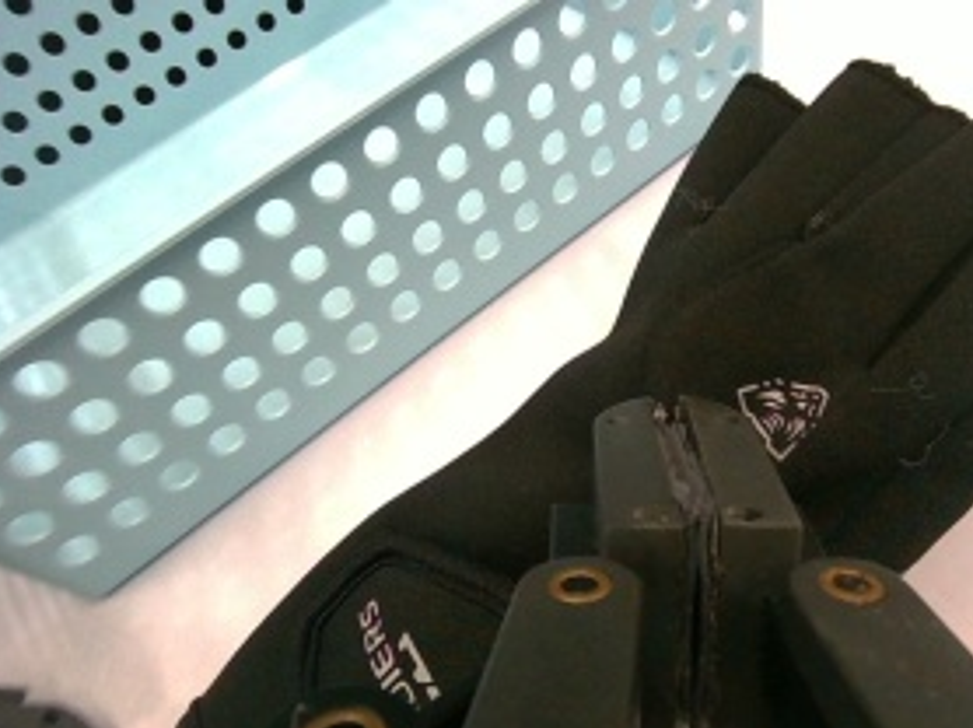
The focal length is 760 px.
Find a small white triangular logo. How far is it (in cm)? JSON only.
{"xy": [775, 411], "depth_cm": 11.5}
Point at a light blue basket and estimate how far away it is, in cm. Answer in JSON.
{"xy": [372, 131], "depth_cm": 17.5}
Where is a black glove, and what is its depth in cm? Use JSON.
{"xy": [904, 264], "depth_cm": 11.0}
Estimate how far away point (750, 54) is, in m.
0.250
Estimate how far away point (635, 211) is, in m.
0.251
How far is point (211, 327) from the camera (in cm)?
18.0
